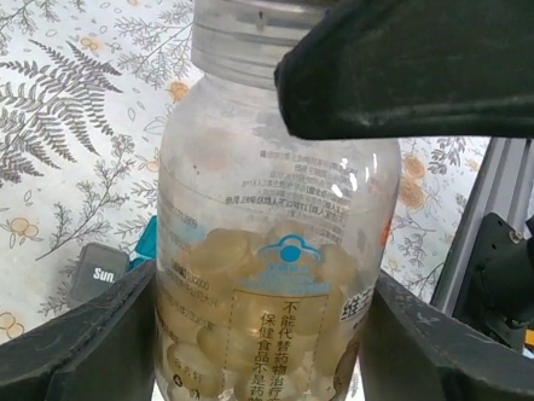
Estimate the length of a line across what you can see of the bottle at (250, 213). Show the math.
True size ≈ 4.4 cm
Edges: (159, 203), (388, 230)
Size in pixels = √((388 − 159)² + (230 − 203)²) = 231 px
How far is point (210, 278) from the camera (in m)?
0.095
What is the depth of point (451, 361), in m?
0.078
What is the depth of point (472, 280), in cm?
47.2
